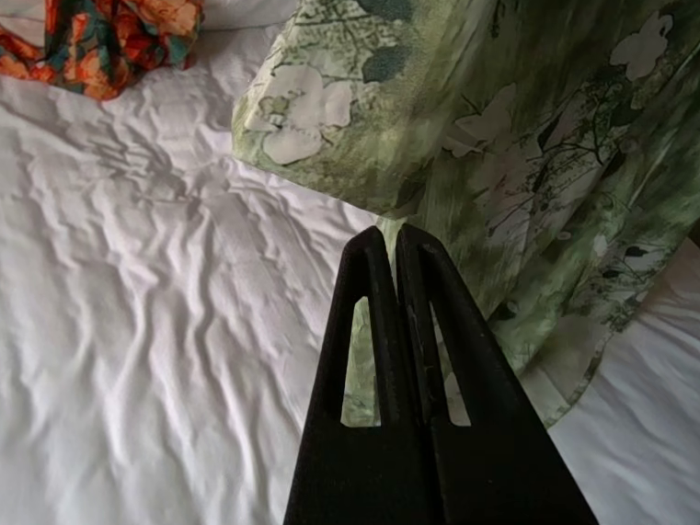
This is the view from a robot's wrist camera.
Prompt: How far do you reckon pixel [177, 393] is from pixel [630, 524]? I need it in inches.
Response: Roughly 20.3 in.

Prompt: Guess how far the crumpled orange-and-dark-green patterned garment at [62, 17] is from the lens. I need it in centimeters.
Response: Roughly 86.4 cm.

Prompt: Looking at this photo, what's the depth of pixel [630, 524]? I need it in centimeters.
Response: Roughly 64.0 cm.

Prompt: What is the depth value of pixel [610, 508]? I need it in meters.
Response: Roughly 0.646 m.

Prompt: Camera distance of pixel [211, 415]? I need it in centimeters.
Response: Roughly 64.1 cm.

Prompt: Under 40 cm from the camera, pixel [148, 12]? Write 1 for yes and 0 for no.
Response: 0

